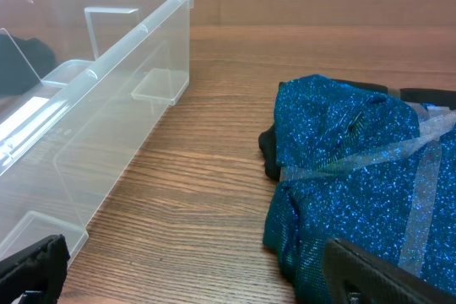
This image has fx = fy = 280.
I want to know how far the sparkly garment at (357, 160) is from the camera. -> The image puts the sparkly garment at (357, 160) at a depth of 18.5 cm.
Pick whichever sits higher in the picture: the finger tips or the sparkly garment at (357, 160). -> The sparkly garment at (357, 160) is higher in the picture.
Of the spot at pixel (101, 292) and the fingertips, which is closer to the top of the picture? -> The fingertips are closer to the top edge than the spot at pixel (101, 292).
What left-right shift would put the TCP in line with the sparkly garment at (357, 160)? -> The left/right displacement of the sparkly garment at (357, 160) relative to the tool tip is 11.0 cm right.
